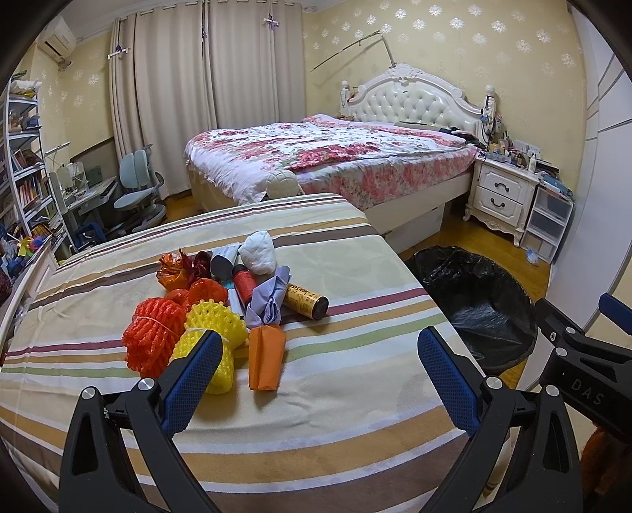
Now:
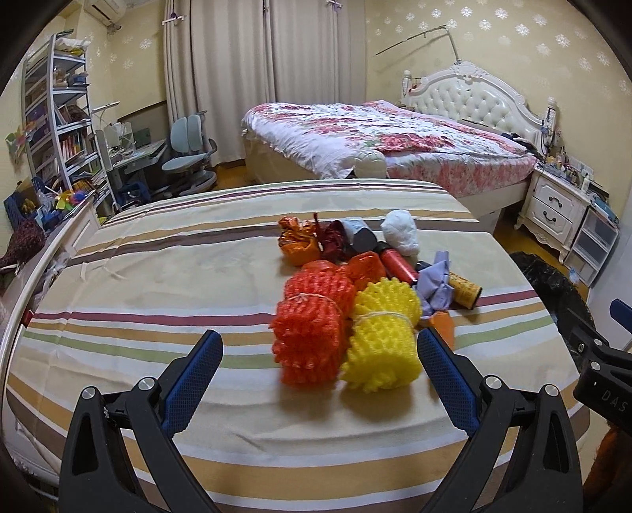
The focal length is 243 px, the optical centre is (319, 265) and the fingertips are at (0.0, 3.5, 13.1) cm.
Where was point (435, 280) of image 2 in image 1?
[264, 296]
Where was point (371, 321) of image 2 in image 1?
[183, 337]
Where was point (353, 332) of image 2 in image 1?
[175, 346]
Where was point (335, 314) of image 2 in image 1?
[160, 332]
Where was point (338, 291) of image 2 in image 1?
[164, 313]
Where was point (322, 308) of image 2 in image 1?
[148, 327]
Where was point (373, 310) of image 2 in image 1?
[189, 327]
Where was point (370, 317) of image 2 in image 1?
[185, 334]
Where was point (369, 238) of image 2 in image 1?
[223, 263]
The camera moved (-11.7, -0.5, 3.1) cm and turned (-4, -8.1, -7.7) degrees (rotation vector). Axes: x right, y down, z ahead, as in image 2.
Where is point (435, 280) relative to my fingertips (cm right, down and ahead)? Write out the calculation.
In image 1: (264, 296)
Lens distortion: too large to triangulate
Estimated depth ≈ 18.7 cm
Right of the camera ≈ 9.7 cm
Down from the camera ≈ 1.3 cm
From the fingertips = (right, down, depth) − fingertips = (9.7, 1.3, 18.7) − (0.0, 3.5, 13.1) = (9.7, -2.2, 5.6) cm
Would closing now pinch that exact spot? no
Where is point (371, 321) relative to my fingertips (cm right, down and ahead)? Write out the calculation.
In image 1: (183, 337)
Lens distortion: too large to triangulate
Estimated depth ≈ 14.5 cm
Right of the camera ≈ 3.2 cm
Down from the camera ≈ 3.5 cm
From the fingertips = (right, down, depth) − fingertips = (3.2, 3.5, 14.5) − (0.0, 3.5, 13.1) = (3.2, 0.0, 1.4) cm
Would closing now pinch that exact spot? maybe
